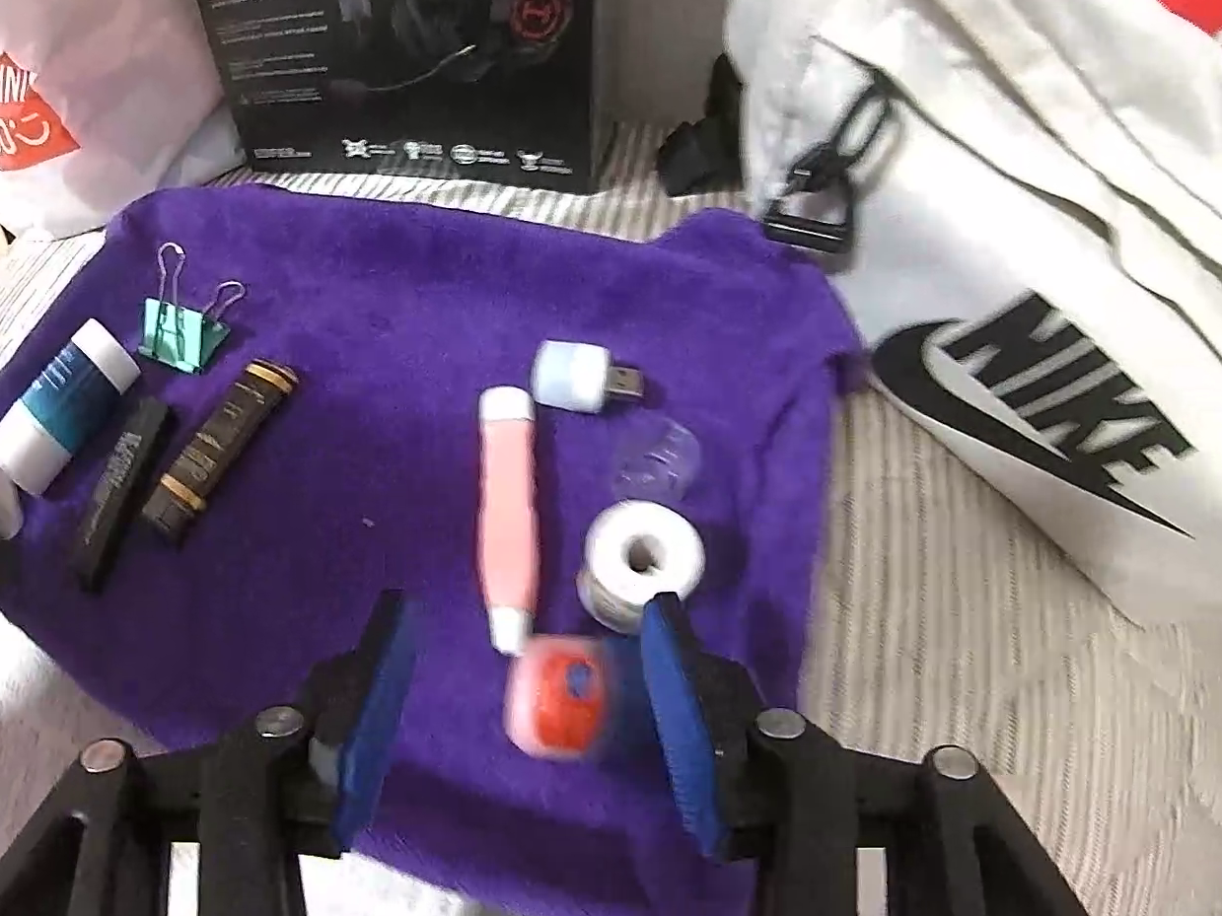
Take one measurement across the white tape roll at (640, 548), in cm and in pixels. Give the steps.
True span ≈ 3.6 cm
Opposite edges: (581, 598), (690, 523)
Apparent span = √((690 - 581)² + (598 - 523)²) = 132 px
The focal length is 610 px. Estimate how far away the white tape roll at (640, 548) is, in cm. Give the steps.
Depth = focal length × true span / apparent span = 610 × 3.6 / 132 = 16.6 cm
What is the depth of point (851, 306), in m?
0.187
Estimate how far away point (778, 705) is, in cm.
13.0
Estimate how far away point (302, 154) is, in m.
0.300
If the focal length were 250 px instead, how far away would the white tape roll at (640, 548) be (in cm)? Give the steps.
Depth = focal length × true span / apparent span = 250 × 3.6 / 132 = 6.8 cm
